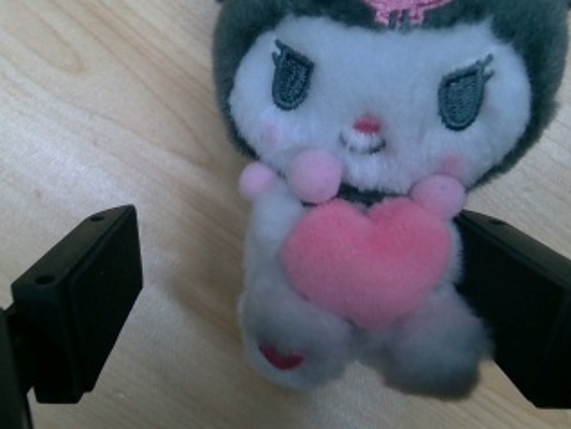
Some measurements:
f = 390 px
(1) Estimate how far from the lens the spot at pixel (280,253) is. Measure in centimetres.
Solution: 7.4 cm from the camera.
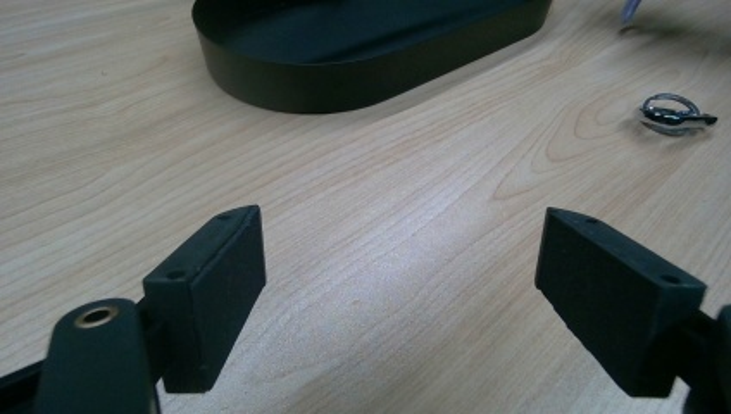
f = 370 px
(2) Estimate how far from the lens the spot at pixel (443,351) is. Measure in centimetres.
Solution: 13.0 cm from the camera.
